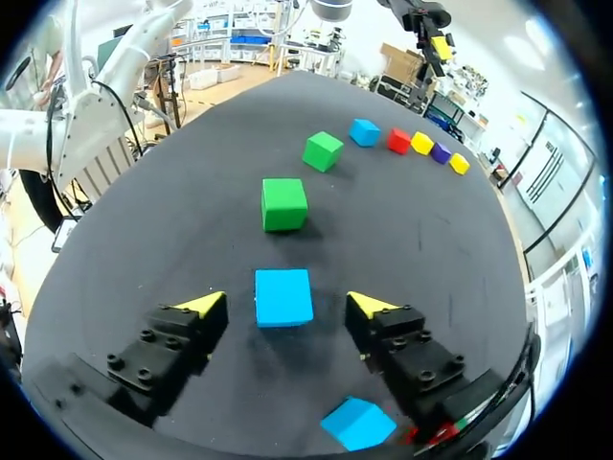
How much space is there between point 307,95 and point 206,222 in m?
0.354

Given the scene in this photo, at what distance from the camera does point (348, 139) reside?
27.3cm

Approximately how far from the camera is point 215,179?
184mm

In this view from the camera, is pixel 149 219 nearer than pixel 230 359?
No

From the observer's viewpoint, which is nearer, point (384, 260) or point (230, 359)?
point (230, 359)

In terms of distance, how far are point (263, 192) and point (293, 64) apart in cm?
423.1

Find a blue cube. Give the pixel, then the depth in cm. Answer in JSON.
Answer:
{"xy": [283, 296], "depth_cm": 10.5}

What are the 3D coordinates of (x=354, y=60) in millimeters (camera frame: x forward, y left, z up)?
(2852, -1198, 3164)

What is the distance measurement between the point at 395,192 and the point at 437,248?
85mm

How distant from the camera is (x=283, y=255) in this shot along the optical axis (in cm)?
15.1

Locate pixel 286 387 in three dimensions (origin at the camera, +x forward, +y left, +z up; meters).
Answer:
(0.096, 0.004, -0.103)

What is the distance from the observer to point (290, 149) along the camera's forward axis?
231mm

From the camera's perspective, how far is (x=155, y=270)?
0.406 ft

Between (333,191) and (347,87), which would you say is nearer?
(333,191)

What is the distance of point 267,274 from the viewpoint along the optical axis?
0.364 ft

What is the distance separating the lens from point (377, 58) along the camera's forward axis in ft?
8.610

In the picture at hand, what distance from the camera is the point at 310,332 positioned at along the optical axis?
0.121m

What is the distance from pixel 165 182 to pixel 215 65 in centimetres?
339.3
